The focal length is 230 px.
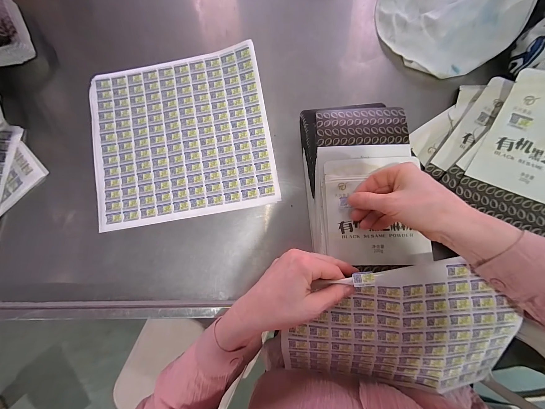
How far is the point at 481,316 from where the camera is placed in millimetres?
274

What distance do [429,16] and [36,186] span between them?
717mm

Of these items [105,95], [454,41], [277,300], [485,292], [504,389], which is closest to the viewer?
[277,300]

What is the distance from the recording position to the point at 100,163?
391 mm

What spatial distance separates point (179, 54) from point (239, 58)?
0.13 meters

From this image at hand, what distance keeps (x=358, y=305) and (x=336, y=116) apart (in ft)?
0.90

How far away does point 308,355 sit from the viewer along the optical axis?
1.017ft

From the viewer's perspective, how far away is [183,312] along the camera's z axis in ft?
1.10

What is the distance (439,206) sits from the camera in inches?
9.19

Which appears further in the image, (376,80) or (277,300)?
(376,80)

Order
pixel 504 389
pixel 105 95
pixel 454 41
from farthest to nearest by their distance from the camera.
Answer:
pixel 504 389 → pixel 105 95 → pixel 454 41

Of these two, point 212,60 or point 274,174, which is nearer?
point 274,174

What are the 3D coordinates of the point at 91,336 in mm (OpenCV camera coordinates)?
(-869, 633, 1095)

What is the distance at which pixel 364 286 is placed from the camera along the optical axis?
0.893 ft

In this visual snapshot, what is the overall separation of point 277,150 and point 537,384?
56.92 inches

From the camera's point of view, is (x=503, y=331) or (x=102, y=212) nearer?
(x=503, y=331)

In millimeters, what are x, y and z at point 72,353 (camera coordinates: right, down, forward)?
(-958, 710, 1092)

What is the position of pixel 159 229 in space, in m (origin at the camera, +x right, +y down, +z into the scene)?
(-0.186, 0.040, 0.375)

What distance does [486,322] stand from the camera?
0.28 meters

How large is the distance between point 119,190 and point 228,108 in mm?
230

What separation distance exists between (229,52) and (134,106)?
7.58 inches

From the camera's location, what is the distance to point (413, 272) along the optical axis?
27.7cm

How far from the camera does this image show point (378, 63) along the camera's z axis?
1.254ft
